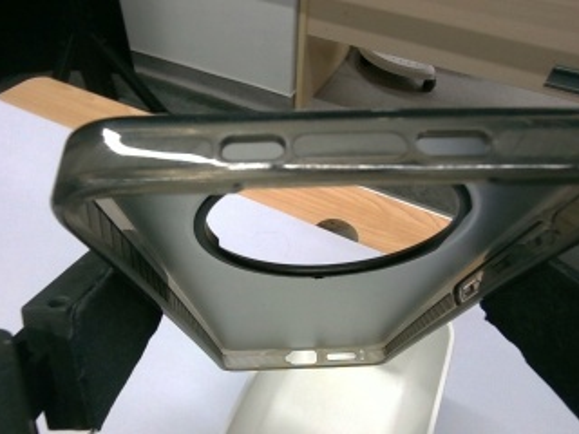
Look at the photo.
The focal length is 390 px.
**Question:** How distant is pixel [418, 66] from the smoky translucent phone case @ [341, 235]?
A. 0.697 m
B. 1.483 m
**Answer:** B. 1.483 m

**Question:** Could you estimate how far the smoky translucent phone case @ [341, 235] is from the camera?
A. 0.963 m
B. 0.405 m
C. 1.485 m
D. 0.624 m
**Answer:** B. 0.405 m

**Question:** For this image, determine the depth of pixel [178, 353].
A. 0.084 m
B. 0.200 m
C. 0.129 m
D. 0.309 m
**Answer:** D. 0.309 m

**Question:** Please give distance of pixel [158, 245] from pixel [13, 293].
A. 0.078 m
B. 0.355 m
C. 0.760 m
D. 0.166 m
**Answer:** B. 0.355 m

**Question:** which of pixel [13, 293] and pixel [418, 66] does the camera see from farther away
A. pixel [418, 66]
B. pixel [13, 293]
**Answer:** A. pixel [418, 66]

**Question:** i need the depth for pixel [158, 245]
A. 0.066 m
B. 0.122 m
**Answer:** A. 0.066 m

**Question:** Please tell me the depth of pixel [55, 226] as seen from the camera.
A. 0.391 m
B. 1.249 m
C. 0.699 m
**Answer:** A. 0.391 m

